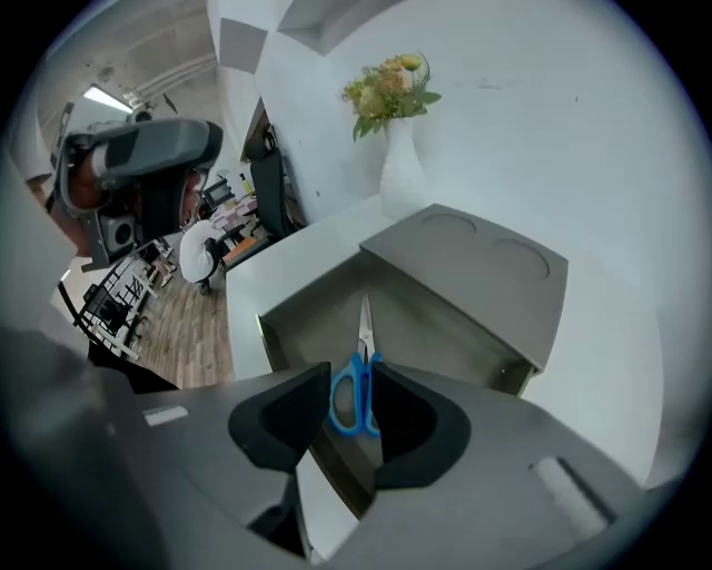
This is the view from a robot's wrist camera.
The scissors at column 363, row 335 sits 18.5 cm from the camera.
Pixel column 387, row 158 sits 28.3 cm from the camera.
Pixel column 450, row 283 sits 16.2 cm from the camera.
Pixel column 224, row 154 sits 360.0 cm from the camera.
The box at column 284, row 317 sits 21.5 cm from the camera.
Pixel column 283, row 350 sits 19.5 cm from the camera.
